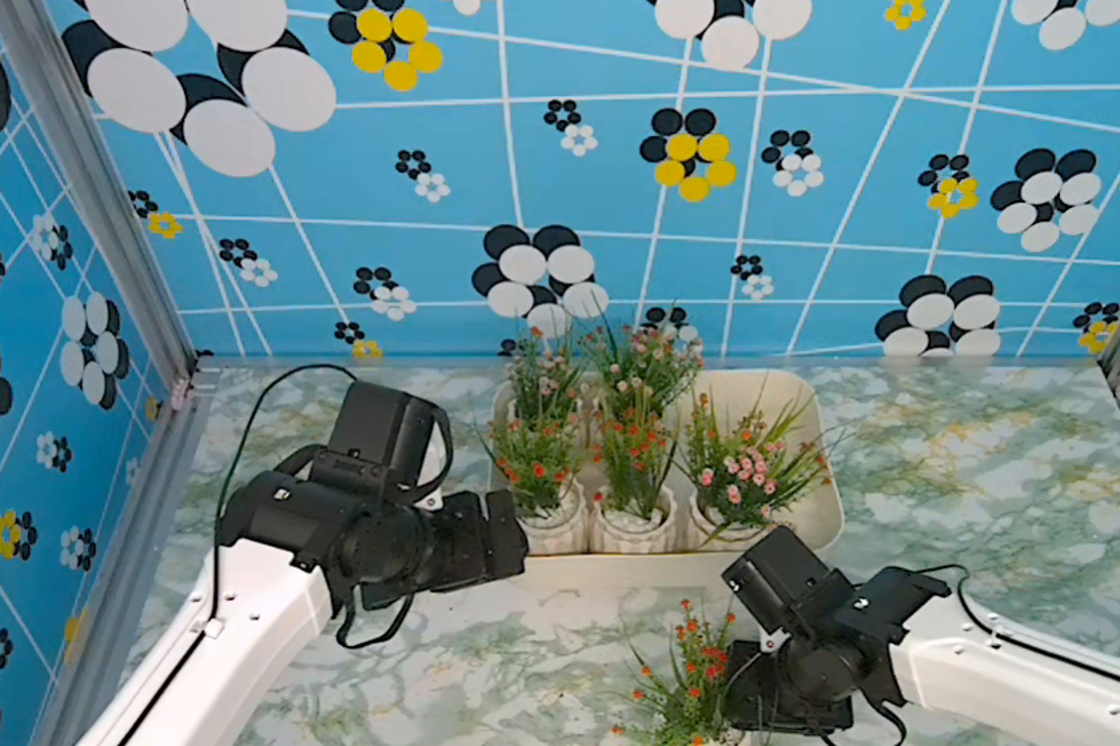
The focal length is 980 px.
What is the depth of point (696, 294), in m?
1.178
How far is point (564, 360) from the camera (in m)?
1.032
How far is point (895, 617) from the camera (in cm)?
62.0
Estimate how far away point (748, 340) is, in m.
1.248
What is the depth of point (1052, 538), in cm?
106.3
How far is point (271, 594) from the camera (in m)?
0.516
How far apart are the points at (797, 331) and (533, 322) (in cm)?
33.5
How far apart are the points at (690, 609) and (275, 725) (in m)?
0.422
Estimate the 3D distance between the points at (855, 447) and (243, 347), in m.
0.774
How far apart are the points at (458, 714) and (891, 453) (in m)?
0.574
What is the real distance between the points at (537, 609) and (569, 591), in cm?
3.8
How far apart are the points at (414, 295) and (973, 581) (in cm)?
71.9
